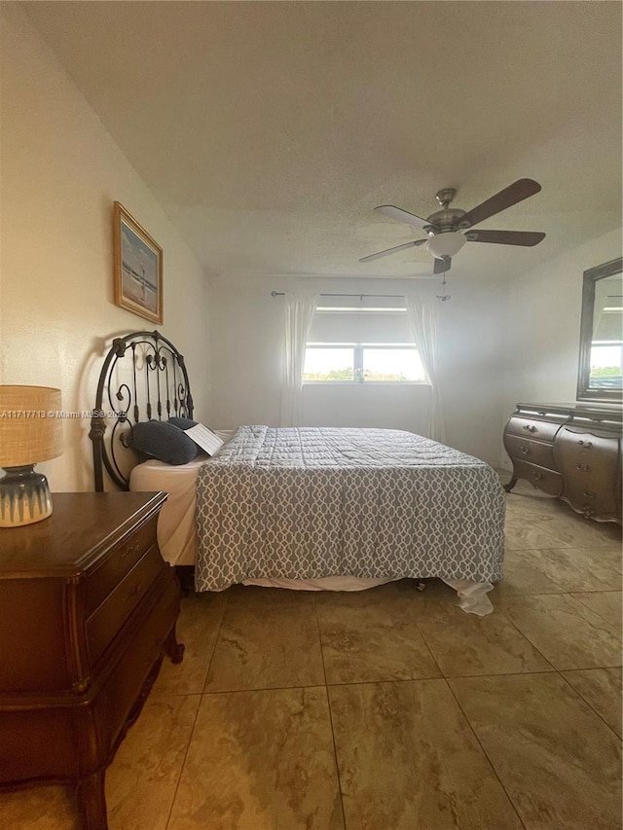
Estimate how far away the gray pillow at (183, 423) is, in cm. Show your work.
Edges: (168, 419), (193, 427)
Actual size ≈ 19.0 cm
Size in pixels = √((193 - 168)² + (427 - 419)²) = 26 px
Focal length ≈ 340 px
Depth = focal length · actual size / size in pixels = 340 · 19.0 / 26 = 248.5 cm
